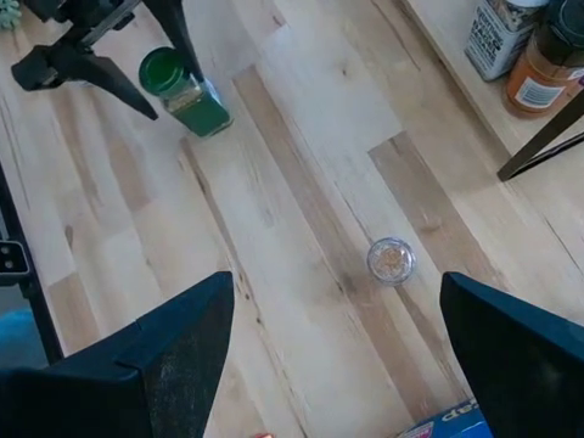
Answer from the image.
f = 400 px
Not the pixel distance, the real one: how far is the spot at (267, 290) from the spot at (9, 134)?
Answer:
Close to 41.1 cm.
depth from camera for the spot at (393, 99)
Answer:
I'd estimate 40.2 cm.
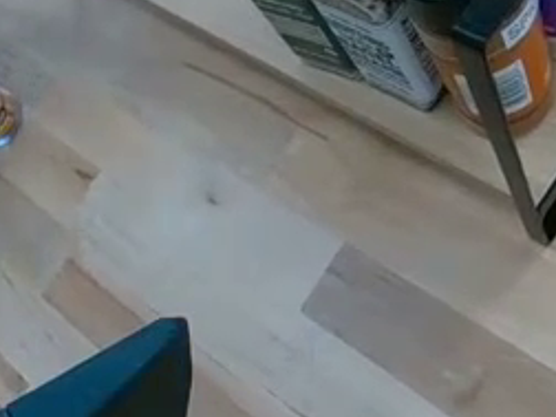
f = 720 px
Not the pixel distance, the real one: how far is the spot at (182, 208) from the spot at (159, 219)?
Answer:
Close to 1.6 cm.
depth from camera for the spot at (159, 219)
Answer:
I'd estimate 44.3 cm.
